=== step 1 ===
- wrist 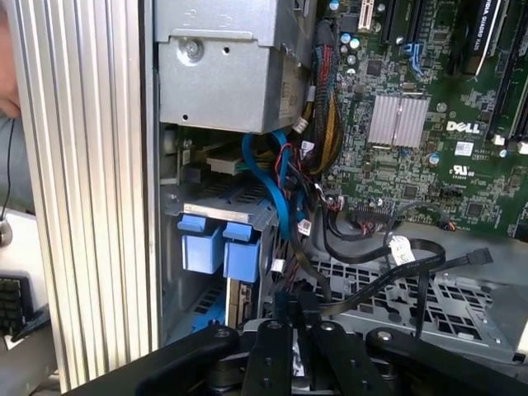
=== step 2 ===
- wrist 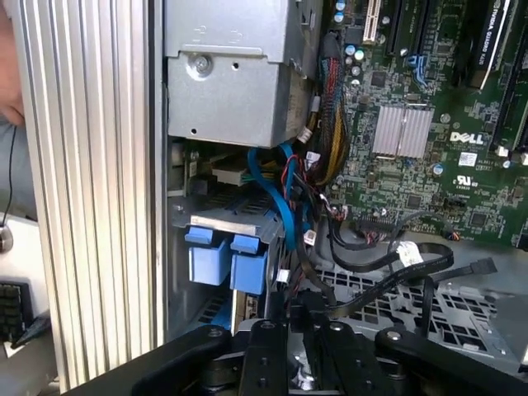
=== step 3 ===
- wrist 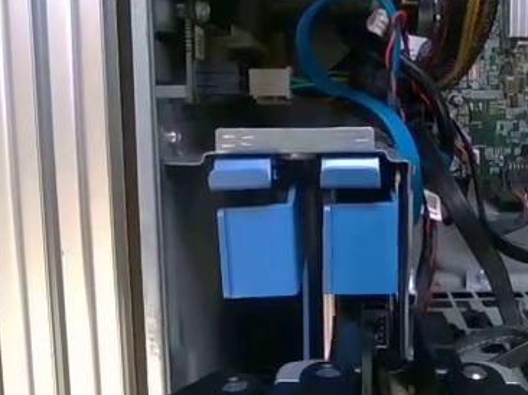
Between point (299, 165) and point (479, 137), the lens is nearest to point (299, 165).
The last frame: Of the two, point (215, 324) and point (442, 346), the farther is point (215, 324).
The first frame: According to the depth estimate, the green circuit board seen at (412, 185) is 12 in from the camera.
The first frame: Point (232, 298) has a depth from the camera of 9 in.
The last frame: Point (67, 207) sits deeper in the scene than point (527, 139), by 3 in.
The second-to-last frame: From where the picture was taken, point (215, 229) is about 8 in away.
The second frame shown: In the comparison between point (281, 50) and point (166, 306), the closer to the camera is point (281, 50).
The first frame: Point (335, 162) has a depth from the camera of 12 in.
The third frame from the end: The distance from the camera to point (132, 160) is 8 in.
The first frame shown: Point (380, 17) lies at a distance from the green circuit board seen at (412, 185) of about 6 in.
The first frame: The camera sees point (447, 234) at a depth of 12 in.
